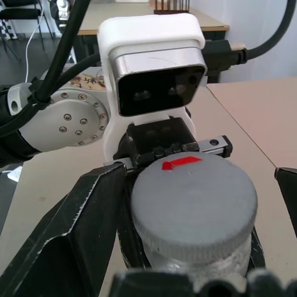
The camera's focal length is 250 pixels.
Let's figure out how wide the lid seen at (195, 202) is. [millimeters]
43 mm.
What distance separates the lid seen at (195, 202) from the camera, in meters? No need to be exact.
0.08 m.
